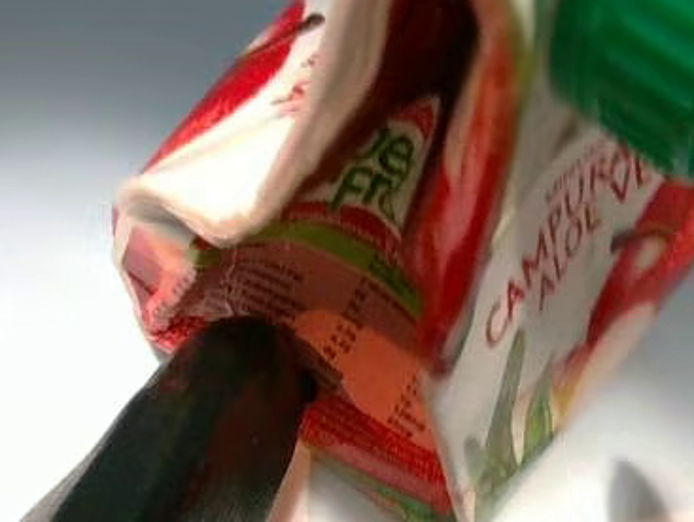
Operator: depth check: the red juice carton at 468,233 beyond the spot at 556,420? Yes or no? (Use "none" if it's out of view.)
Robot: No
Operator: So how far away from us is the spot at 34,201 in this picture in m?
Robot: 0.127 meters
Operator: How far is it from the spot at 278,70 over to the spot at 596,112 in m?
Robot: 0.039 meters
